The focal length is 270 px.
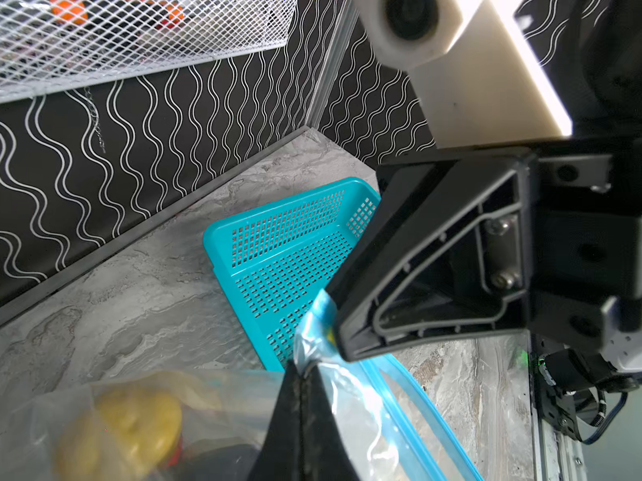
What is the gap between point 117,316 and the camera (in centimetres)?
35.5

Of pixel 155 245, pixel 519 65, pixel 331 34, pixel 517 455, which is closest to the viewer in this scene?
pixel 519 65

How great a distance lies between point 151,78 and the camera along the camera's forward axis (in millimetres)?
342

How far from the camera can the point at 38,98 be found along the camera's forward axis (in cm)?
25.1

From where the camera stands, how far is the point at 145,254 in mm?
414

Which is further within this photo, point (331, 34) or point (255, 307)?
point (331, 34)

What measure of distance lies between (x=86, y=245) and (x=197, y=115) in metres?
0.261

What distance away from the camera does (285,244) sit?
50.5 centimetres

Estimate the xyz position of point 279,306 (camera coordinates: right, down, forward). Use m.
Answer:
(-0.070, 0.101, 0.448)

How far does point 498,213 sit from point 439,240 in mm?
22

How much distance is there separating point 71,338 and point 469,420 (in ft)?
1.927

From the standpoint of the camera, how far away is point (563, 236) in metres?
0.096

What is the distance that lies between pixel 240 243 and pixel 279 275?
9.7 centimetres

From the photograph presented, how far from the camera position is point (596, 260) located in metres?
0.093

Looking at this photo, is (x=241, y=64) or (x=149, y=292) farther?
(x=241, y=64)

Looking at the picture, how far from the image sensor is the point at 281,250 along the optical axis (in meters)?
0.506

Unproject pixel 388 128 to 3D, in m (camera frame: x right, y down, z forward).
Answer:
(0.190, -0.302, 0.765)
